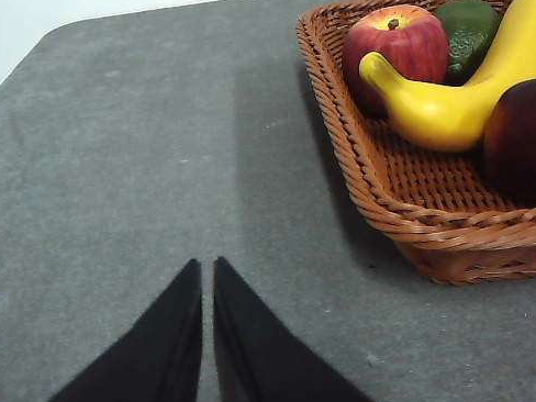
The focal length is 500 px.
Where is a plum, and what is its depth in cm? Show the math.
Position in the image: (521, 140)
Endpoints: (517, 86), (517, 198)
Size in the image = 198 - 86 = 112 px
Physical size ≈ 5.8 cm
Depth = focal length · physical size / size in the image = 500 · 5.8 / 112 = 25.9 cm
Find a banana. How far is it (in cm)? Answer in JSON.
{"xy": [464, 87], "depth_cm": 29.7}
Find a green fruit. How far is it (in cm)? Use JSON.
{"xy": [466, 33], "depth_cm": 35.0}
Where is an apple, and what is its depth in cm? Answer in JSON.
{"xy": [397, 53], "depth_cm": 31.9}
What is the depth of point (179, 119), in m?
0.432
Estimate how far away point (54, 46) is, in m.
0.679
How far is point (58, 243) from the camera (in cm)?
31.9
